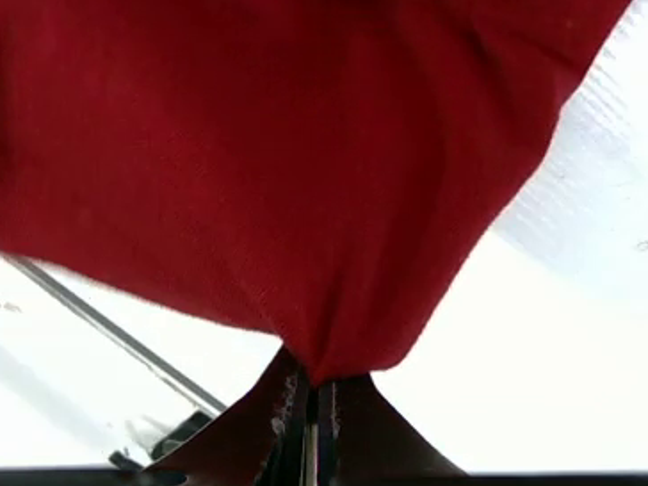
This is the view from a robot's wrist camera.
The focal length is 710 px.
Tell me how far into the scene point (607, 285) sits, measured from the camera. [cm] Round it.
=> 24
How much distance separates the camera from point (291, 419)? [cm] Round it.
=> 9
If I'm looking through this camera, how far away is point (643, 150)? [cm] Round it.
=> 20
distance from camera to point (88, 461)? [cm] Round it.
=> 52
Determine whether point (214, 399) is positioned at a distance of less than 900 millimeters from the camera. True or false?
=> True.
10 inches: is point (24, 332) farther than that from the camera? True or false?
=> True.
